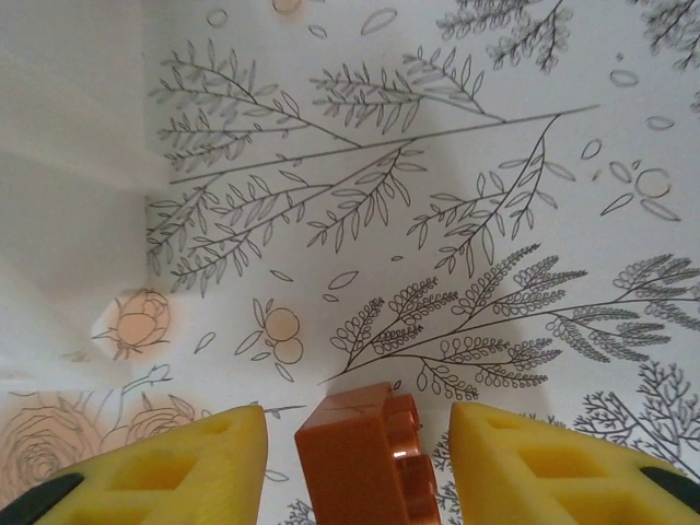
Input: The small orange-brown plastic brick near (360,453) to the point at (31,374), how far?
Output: About 3.0 inches.
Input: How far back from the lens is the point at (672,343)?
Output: About 4.3 inches.
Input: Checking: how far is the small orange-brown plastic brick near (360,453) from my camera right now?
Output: About 3.5 inches.
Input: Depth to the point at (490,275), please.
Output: About 4.6 inches.
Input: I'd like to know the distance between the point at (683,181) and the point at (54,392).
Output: About 7.6 inches.
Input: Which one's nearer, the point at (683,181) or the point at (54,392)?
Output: The point at (683,181).
